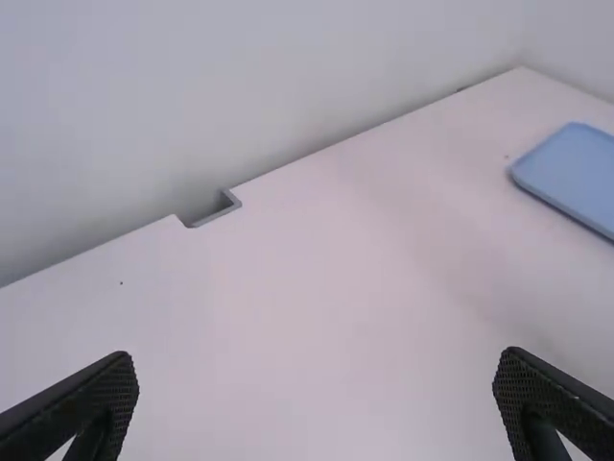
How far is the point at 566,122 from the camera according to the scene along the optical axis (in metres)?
0.66

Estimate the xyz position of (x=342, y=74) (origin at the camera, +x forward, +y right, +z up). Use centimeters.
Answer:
(47.9, 3.5, 20.5)

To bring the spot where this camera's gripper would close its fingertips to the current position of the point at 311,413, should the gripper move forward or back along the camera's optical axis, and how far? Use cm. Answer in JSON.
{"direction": "forward", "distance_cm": 17.7}

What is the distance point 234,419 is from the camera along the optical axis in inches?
10.34

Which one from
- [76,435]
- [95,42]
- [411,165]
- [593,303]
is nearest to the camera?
[76,435]

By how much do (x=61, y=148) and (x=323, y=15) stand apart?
0.29 metres

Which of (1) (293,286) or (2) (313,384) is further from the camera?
(1) (293,286)

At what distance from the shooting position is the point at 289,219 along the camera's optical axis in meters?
0.41

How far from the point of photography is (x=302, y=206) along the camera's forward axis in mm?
425

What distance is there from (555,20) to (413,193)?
613 millimetres

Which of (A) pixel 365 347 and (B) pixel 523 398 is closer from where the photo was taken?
(B) pixel 523 398

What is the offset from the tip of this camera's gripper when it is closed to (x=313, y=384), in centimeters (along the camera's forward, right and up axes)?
(19.2, -0.2, -8.1)

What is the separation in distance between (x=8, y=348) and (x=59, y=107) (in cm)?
18.5

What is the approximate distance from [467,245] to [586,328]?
0.13 meters

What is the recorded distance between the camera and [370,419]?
27.4 centimetres

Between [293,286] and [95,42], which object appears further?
[293,286]

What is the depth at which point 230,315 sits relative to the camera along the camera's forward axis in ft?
1.05

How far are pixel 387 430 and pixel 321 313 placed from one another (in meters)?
0.11

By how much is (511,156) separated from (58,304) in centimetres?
59.3

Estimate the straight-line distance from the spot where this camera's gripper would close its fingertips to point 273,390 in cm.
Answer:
20.5

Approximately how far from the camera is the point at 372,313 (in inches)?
13.28

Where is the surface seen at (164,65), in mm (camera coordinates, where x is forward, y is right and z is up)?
(320, -130, 145)

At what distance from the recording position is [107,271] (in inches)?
13.19

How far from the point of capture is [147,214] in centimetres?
39.8

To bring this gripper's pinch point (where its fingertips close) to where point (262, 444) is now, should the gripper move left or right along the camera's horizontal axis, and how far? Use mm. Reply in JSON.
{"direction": "left", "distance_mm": 37}

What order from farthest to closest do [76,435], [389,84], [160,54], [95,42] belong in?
[389,84] > [160,54] > [95,42] > [76,435]

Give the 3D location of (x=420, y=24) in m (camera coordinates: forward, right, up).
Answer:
(0.525, 0.149, 0.296)
